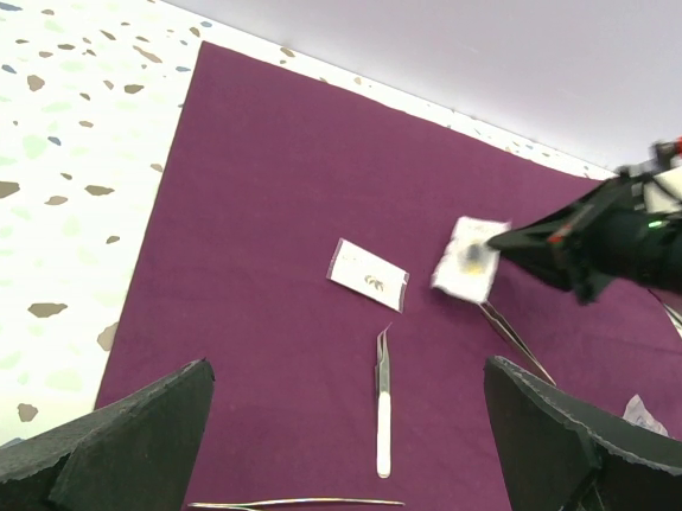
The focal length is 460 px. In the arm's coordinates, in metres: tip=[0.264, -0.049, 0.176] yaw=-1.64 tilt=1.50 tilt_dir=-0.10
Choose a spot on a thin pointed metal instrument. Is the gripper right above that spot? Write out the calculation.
Thin pointed metal instrument: at (252, 506)
Going straight down, the gripper lands at: (244, 489)
Gap right in the picture ≈ 0.006 m
Gap up in the picture ≈ -0.010 m
Picture right, in the arm's axes = (cos(yaw), sin(yaw)) = (cos(-1.64), sin(-1.64)) = (-0.069, -0.998)
Picture up, in the arm's axes = (-sin(yaw), cos(yaw)) = (0.998, -0.069)
Move = gap right × picture right + gap up × picture up = 0.006 × (-0.069, -0.998) + (-0.010) × (0.998, -0.069) = (-0.010, -0.005) m
Goal = tip + move = (0.264, -0.049) + (-0.010, -0.005) = (0.254, -0.054) m
Distance to move = √((-0.010)² + (-0.005)²) = 0.011 m
Lined up (within 0.02 m)? 0.011 < 0.02, so yes
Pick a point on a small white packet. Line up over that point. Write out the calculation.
Small white packet: at (465, 279)
Going straight down, the gripper lands at: (244, 489)
Gap right in the picture ≈ 0.166 m
Gap up in the picture ≈ 0.194 m
Picture right, in the arm's axes = (cos(yaw), sin(yaw)) = (cos(-1.64), sin(-1.64)) = (-0.069, -0.998)
Picture up, in the arm's axes = (-sin(yaw), cos(yaw)) = (0.998, -0.069)
Move = gap right × picture right + gap up × picture up = 0.166 × (-0.069, -0.998) + 0.194 × (0.998, -0.069) = (0.182, -0.179) m
Goal = tip + move = (0.264, -0.049) + (0.182, -0.179) = (0.446, -0.228) m
Distance to move = √(0.182² + (-0.179)²) = 0.255 m
Lined up before moving (within 0.02 m)? 0.255 ≥ 0.02, so no
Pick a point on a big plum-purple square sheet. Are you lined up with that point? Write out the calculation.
Big plum-purple square sheet: at (288, 165)
Going straight down, the gripper lands at: (244, 489)
Gap right in the picture ≈ -0.005 m (measured in the arm's xy plane; from this camera angle, the point appears right of the landing spot)
Gap up in the picture ≈ 0.295 m
Picture right, in the arm's axes = (cos(yaw), sin(yaw)) = (cos(-1.64), sin(-1.64)) = (-0.069, -0.998)
Picture up, in the arm's axes = (-sin(yaw), cos(yaw)) = (0.998, -0.069)
Move = gap right × picture right + gap up × picture up = -0.005 × (-0.069, -0.998) + 0.295 × (0.998, -0.069) = (0.295, -0.015) m
Goal = tip + move = (0.264, -0.049) + (0.295, -0.015) = (0.559, -0.064) m
Distance to move = √(0.295² + (-0.015)²) = 0.295 m
Lined up (within 0.02 m)? 0.295 ≥ 0.02, so no
